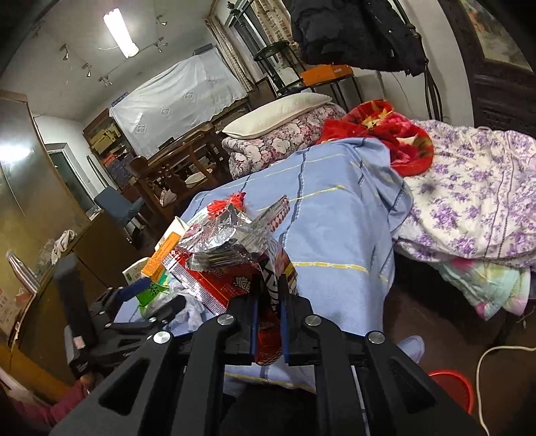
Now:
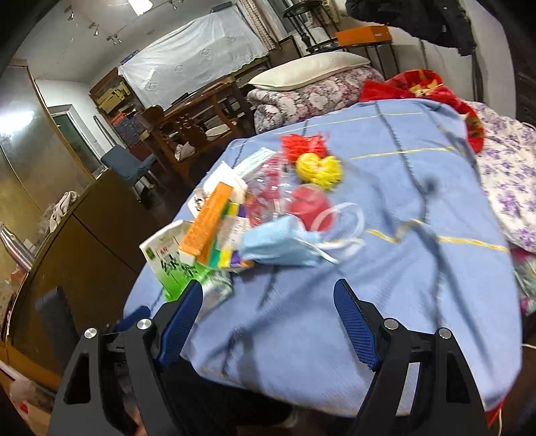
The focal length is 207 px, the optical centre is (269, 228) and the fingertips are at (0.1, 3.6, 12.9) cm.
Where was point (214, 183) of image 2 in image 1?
[169, 233]
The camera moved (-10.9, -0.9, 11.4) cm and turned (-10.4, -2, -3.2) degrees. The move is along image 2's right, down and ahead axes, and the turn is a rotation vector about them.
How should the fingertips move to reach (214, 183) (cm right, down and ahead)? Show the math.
Match in image 1: (169, 233)
Lens distortion: too large to triangulate
Estimated depth: about 28.2 cm
Right of the camera: about -7.7 cm
Down from the camera: about -6.3 cm
From the fingertips = (right, down, depth) - fingertips = (-7.7, -6.3, 28.2) - (0.1, 3.6, 12.9) = (-7.8, -9.9, 15.3) cm
Between the fingers? no
